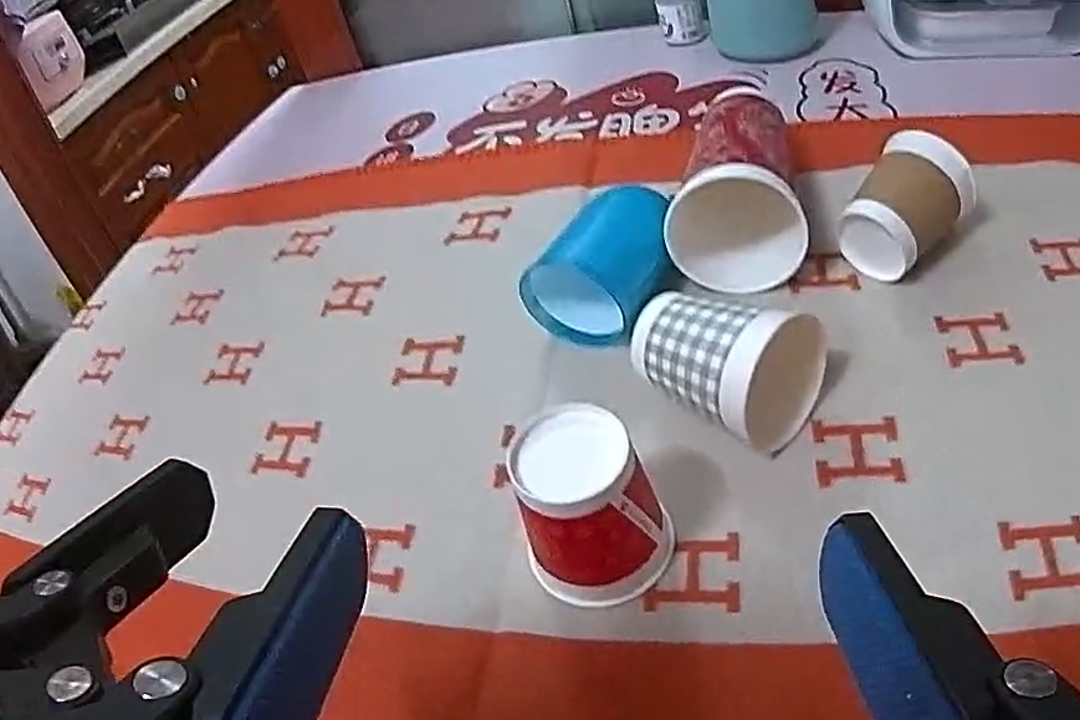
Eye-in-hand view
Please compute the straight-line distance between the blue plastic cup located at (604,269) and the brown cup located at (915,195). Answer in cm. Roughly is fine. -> approximately 21 cm
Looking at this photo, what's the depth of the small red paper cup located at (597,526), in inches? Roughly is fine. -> approximately 13 in
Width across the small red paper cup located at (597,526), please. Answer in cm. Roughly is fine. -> approximately 6 cm
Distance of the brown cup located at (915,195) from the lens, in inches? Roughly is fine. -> approximately 18 in
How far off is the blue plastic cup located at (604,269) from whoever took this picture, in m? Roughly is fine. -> approximately 0.47 m
